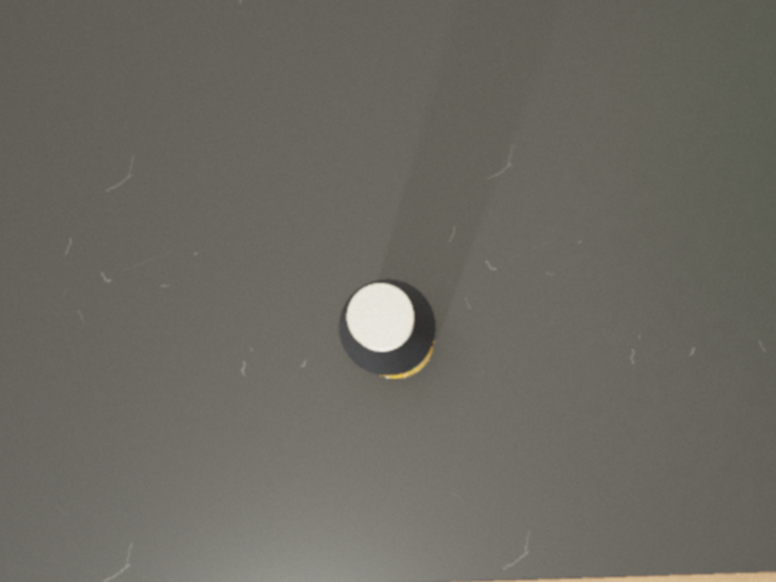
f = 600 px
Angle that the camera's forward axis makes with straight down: 10°
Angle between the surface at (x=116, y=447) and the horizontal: 0°
